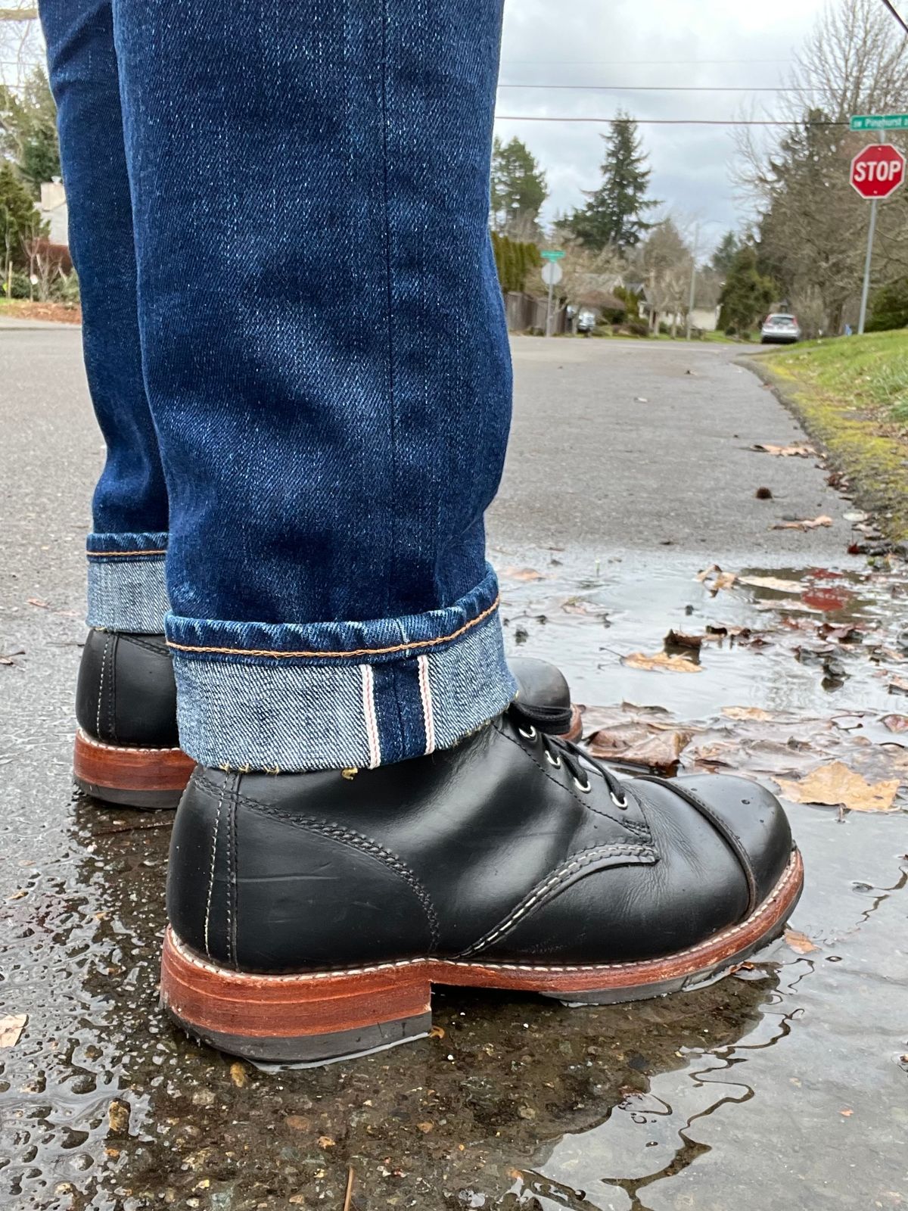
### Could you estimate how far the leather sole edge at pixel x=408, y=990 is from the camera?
78.5 cm.

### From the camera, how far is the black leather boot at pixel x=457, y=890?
78.5 cm.

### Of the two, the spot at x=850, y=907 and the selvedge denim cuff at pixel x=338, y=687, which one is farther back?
The spot at x=850, y=907.

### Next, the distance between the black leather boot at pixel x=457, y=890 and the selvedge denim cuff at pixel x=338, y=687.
12.5 cm.

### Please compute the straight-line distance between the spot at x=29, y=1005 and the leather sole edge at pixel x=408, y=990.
18.7 cm.

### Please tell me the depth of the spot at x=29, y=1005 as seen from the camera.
79.3 cm.

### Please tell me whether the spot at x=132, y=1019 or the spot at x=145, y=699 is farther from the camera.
The spot at x=145, y=699.

